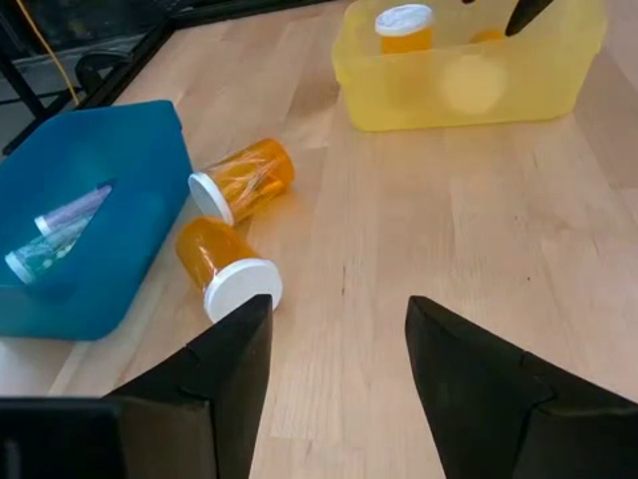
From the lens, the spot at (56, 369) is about 26 cm away.
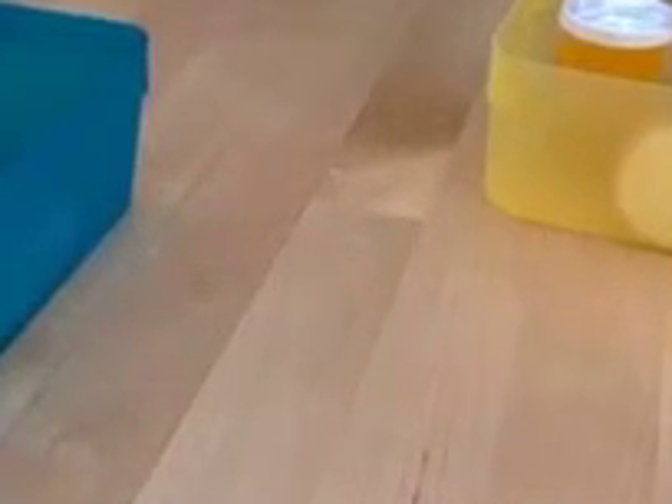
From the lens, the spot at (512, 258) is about 42 cm away.
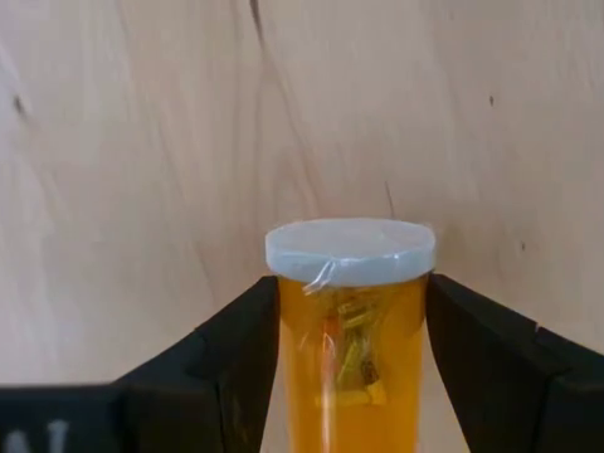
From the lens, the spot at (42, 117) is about 14 cm away.
